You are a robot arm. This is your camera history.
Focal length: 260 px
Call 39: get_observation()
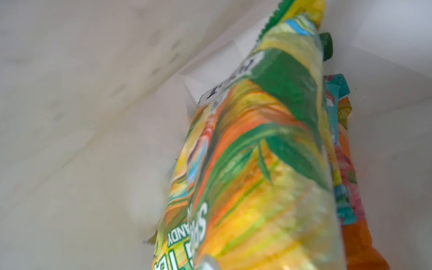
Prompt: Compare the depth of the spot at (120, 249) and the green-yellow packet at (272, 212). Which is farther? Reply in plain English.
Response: The spot at (120, 249).

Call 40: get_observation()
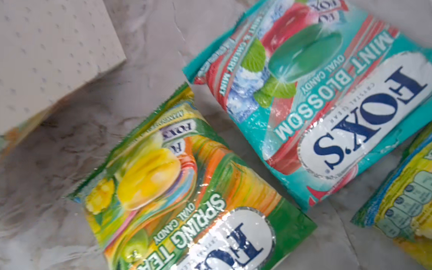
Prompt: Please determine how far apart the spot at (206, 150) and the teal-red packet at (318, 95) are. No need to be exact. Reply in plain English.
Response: About 81 mm, straight-line.

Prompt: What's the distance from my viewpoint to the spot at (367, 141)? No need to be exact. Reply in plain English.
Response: About 163 mm from the camera.

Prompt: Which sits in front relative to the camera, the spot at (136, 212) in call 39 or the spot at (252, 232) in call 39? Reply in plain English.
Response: The spot at (252, 232) in call 39, by the look of it.

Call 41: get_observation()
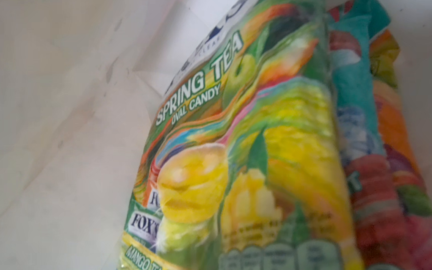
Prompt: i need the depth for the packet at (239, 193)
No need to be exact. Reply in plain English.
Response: 74 mm.

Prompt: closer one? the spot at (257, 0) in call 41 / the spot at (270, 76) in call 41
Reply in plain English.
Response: The spot at (270, 76) in call 41, I think.

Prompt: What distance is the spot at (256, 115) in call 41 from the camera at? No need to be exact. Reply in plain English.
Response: The camera is 83 mm from the spot at (256, 115) in call 41.

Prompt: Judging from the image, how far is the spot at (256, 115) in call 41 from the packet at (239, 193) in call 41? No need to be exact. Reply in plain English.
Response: Close to 24 mm.

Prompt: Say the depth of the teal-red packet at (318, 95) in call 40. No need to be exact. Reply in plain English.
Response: The camera is 174 mm from the teal-red packet at (318, 95) in call 40.

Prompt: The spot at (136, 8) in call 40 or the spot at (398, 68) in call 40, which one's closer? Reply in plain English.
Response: The spot at (398, 68) in call 40 sits closer.

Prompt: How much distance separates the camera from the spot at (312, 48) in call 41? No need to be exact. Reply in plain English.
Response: Somewhere near 82 mm.

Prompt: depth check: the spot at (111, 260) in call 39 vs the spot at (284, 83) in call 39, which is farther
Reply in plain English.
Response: My answer is the spot at (111, 260) in call 39.

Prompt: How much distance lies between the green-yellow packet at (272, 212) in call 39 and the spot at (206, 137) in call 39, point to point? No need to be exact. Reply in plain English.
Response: roughly 70 mm

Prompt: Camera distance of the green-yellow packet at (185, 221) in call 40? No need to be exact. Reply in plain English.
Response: I'd say 169 mm.

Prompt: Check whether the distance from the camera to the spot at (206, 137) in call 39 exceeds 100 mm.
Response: yes

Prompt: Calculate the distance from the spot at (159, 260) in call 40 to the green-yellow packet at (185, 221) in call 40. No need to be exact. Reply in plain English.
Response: They're about 31 mm apart.

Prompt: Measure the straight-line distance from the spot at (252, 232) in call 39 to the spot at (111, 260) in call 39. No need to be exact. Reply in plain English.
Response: Just about 123 mm.

